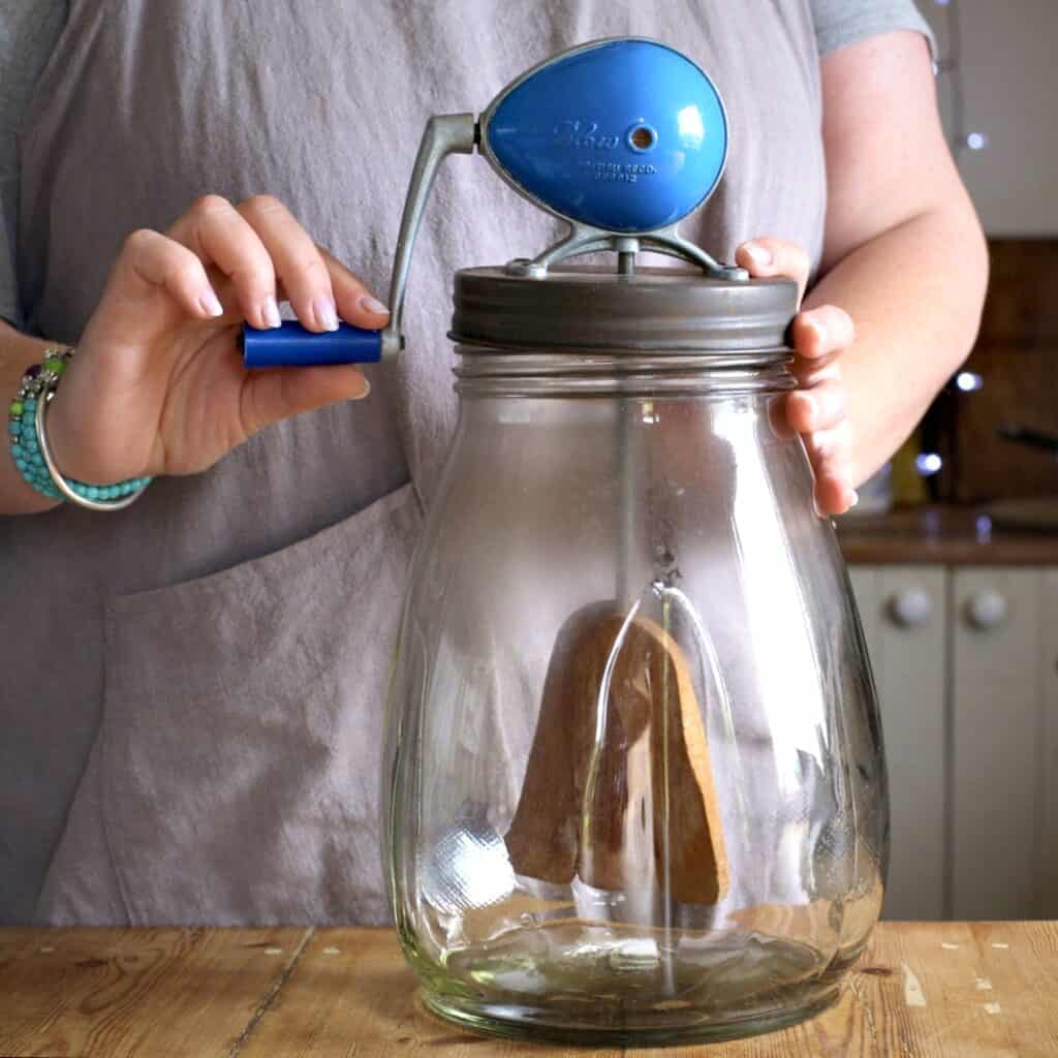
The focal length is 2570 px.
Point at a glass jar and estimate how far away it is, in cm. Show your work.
Pixel: (631, 676)
Opposite edges: (611, 274), (643, 1041)
Size in pixels = √((643 − 611)² + (1041 − 274)²) = 768 px
Physical size ≈ 25.3 cm
Depth = focal length × physical size / size in pixels = 2570 × 25.3 / 768 = 84.7 cm
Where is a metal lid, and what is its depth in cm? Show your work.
Pixel: (620, 311)
Opposite edges: (455, 308), (795, 311)
Size in pixels = √((795 − 455)² + (311 − 308)²) = 340 px
Physical size ≈ 10.7 cm
Depth = focal length × physical size / size in pixels = 2570 × 10.7 / 340 = 80.9 cm
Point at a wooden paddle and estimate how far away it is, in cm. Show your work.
Pixel: (619, 765)
Opposite edges: (602, 604), (633, 888)
Size in pixels = √((633 − 602)² + (888 − 604)²) = 286 px
Physical size ≈ 9.3 cm
Depth = focal length × physical size / size in pixels = 2570 × 9.3 / 286 = 83.6 cm
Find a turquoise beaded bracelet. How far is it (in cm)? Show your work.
Pixel: (39, 450)
Opposite edges: (23, 377), (98, 510)
Size in pixels = √((98 − 23)² + (510 − 377)²) = 153 px
Physical size ≈ 6.0 cm
Depth = focal length × physical size / size in pixels = 2570 × 6.0 / 153 = 100.8 cm
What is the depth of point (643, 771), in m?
0.834
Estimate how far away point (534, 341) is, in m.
0.814
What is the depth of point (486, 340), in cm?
82.7
